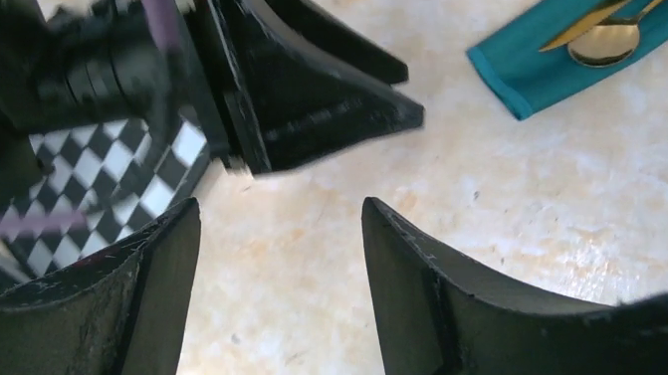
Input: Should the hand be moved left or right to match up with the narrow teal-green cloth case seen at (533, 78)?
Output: Looks like right.
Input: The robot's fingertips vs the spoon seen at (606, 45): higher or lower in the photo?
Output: The robot's fingertips are lower in the photo.
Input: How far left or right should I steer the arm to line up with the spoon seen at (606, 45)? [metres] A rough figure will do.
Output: It's 0.24 m right.
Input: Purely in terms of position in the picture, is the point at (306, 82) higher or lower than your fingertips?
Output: In the picture, the point at (306, 82) appears higher than the fingertips.
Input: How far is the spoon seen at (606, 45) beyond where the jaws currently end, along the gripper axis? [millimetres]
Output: Something like 178 mm.
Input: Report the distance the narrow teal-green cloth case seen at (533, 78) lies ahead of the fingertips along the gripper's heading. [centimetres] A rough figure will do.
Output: 18 cm ahead.
